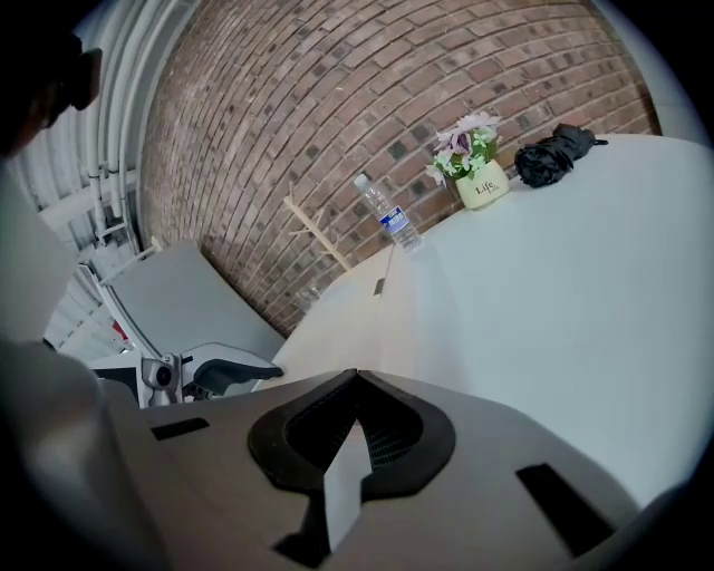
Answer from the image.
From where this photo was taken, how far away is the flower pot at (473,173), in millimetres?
Maybe 254 mm.
